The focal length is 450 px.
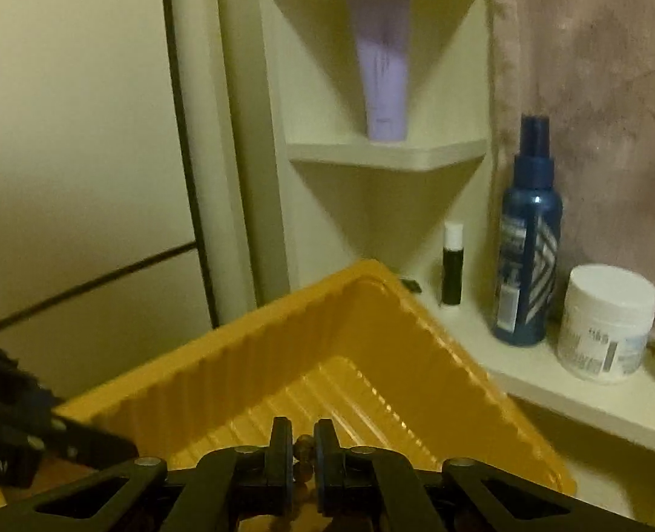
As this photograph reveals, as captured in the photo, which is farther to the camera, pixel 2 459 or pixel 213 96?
pixel 213 96

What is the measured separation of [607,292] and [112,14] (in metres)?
0.515

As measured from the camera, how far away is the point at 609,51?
0.748 ft

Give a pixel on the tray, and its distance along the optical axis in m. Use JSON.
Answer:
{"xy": [243, 351], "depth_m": 0.235}

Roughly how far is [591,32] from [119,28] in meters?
0.442

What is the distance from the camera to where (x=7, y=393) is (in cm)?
16.0

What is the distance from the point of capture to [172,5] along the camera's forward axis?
0.445 m

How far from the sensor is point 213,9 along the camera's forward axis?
17.17 inches

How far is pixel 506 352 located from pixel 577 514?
0.243 m

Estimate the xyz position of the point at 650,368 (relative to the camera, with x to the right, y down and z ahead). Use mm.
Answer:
(221, 61, 245)

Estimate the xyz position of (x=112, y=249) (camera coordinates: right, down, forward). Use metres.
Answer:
(-0.236, -0.023, 0.464)

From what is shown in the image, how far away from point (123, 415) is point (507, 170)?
29.2 cm

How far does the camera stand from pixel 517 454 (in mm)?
249

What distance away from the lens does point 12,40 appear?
1.079 ft

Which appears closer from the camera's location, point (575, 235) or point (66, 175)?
point (575, 235)

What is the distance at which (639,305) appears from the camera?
220 mm

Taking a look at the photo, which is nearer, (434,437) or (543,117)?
(543,117)

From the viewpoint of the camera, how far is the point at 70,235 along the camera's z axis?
1.394 ft
